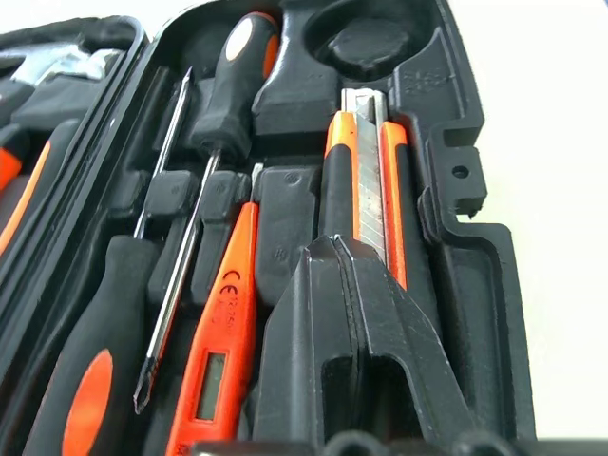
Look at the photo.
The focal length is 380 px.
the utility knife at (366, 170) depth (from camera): 0.127m.
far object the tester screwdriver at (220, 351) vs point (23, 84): Point (23, 84).
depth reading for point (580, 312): 0.108m.
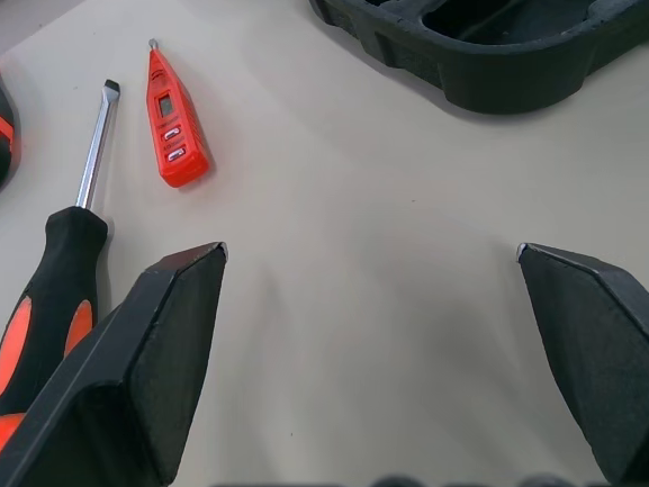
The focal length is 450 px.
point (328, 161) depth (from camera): 0.145m.
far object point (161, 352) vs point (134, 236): Point (134, 236).
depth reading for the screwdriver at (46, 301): 0.136m.
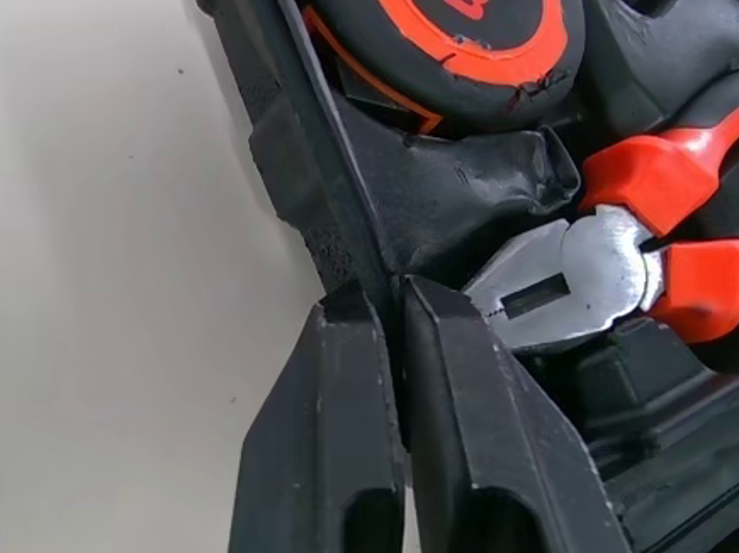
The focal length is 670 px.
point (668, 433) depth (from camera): 0.108m.
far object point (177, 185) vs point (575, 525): Point (177, 185).
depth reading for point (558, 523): 0.060m.
